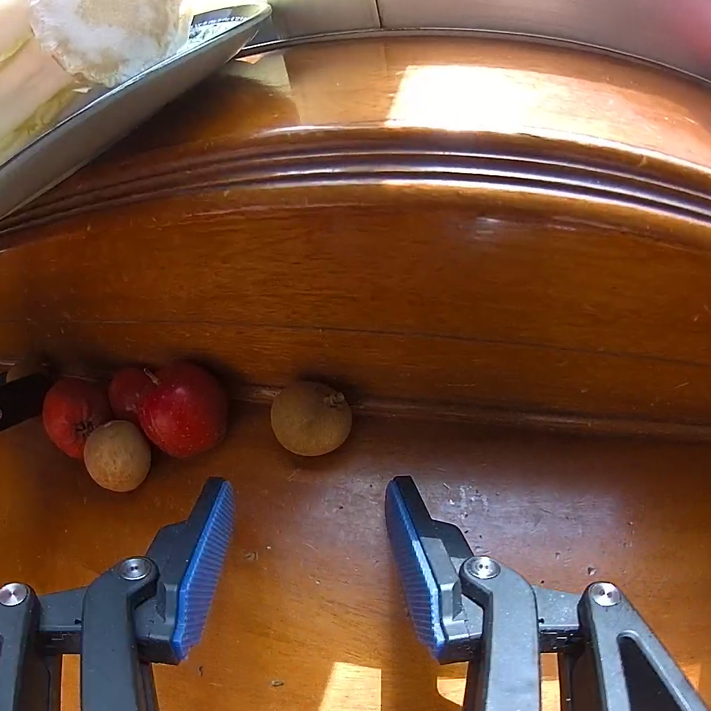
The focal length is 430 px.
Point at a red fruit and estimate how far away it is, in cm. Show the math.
Position in the image: (182, 414)
Opposite edges: (153, 379), (216, 443)
Apparent span = √((216 − 153)² + (443 − 379)²) = 90 px
True span ≈ 3.1 cm
Depth = focal length × true span / apparent span = 430 × 3.1 / 90 = 14.8 cm
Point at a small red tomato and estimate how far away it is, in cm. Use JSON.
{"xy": [129, 386], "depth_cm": 15.3}
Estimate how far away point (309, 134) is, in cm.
7.9
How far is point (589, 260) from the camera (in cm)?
7.3
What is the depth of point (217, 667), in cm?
11.1
